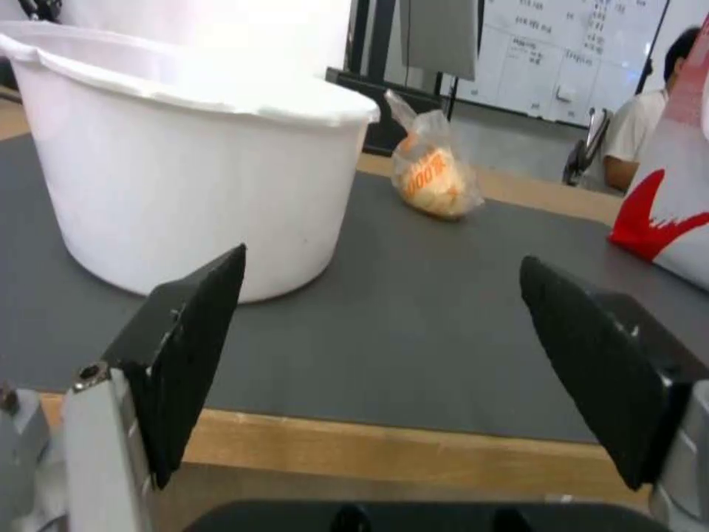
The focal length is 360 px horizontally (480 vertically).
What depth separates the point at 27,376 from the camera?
14.5 centimetres

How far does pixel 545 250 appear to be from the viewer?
0.403m

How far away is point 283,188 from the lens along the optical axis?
190mm

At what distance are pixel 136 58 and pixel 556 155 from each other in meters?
3.477

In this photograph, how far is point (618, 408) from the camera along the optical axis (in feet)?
0.292

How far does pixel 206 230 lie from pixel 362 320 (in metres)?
0.102

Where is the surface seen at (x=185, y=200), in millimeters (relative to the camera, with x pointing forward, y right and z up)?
(175, -83, 25)

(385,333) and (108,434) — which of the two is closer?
(108,434)

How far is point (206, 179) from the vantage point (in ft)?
0.561

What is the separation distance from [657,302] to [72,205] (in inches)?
19.00

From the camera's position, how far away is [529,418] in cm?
19.0

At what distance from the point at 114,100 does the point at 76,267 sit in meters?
0.099

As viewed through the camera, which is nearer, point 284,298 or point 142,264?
point 142,264

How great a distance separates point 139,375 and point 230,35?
2.508ft

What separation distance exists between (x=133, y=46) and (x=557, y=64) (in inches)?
124.56

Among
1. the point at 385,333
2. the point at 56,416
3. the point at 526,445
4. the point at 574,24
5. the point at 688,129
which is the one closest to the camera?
the point at 56,416

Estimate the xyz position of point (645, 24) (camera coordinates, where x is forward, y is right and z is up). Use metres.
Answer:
(2.668, 2.185, 1.373)

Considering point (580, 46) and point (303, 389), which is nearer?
point (303, 389)

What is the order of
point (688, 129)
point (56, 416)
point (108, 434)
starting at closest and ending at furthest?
1. point (108, 434)
2. point (56, 416)
3. point (688, 129)

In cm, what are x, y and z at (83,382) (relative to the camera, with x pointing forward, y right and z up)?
(7.2, -5.5, -1.8)

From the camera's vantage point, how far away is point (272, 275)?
0.215 meters

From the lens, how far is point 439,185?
0.395 meters

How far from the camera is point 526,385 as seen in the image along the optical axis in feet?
0.690
